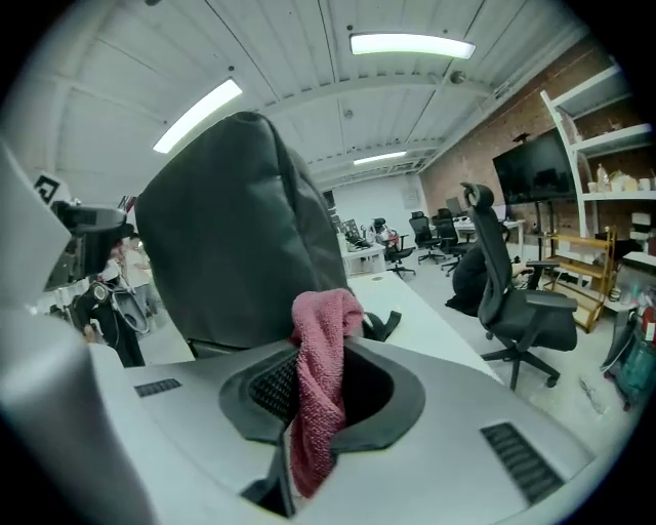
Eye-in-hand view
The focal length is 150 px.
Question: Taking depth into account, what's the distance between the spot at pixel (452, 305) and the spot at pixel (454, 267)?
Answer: 1.29 metres

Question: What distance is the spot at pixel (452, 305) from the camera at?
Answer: 1.44 metres

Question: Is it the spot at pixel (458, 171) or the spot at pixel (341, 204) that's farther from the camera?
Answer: the spot at pixel (341, 204)

